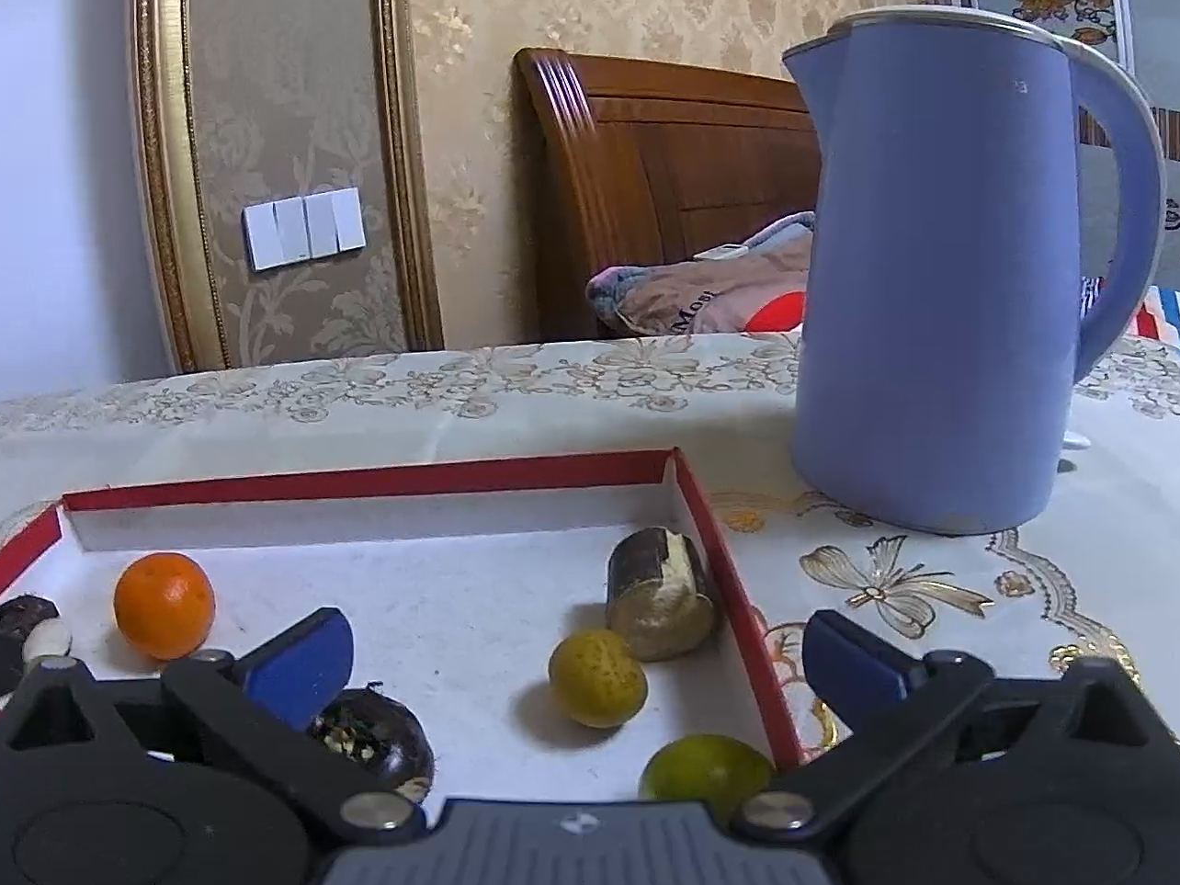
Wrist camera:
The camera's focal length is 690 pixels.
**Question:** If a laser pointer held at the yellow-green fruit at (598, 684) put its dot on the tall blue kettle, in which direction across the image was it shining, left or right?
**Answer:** Right

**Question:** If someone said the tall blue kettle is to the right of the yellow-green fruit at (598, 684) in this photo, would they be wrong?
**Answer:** No

